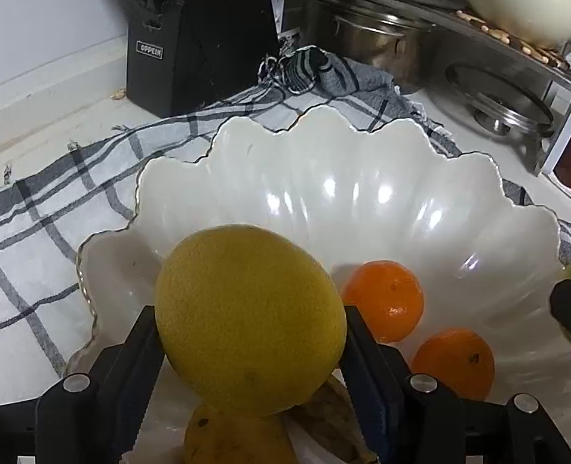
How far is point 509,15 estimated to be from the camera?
0.302m

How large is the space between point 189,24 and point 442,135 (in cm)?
27.4

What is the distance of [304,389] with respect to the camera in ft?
0.292

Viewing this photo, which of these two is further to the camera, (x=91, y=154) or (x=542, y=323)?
(x=91, y=154)

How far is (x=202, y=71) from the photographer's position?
1.047 feet

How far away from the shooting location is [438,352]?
166mm

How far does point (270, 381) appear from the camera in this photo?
0.084 metres

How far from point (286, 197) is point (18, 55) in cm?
29.9

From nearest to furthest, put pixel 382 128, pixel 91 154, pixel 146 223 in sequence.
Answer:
pixel 146 223 < pixel 382 128 < pixel 91 154

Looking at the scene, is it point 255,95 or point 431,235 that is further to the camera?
point 255,95

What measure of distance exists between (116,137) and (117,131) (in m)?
0.039

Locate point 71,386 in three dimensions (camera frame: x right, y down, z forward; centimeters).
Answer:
(-4.6, 3.5, 6.6)

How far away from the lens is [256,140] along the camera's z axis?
22.7 cm

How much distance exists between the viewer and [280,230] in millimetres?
239

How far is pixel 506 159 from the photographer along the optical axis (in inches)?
15.06

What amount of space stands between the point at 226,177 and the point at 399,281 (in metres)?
0.117

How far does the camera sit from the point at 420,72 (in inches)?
16.78

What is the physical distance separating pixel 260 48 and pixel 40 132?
9.94 inches

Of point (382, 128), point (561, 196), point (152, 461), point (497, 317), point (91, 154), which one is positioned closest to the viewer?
point (152, 461)

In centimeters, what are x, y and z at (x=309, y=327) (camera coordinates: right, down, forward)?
(0.6, 2.3, 8.8)

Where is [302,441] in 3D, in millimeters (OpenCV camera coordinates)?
(10, 100, 156)

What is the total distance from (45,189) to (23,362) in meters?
0.148

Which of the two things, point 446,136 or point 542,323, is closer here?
point 542,323
